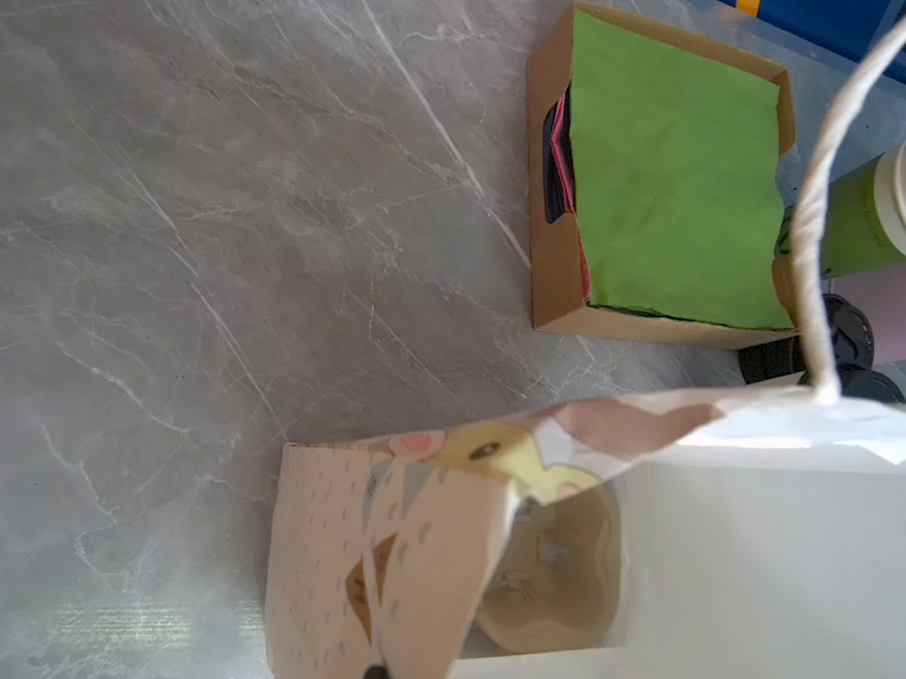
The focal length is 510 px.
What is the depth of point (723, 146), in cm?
39.3
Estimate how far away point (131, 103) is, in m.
0.311
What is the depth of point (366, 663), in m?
0.101
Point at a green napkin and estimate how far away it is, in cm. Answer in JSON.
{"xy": [672, 134], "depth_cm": 37.9}
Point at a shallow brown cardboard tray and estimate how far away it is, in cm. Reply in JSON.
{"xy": [560, 311], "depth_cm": 34.9}
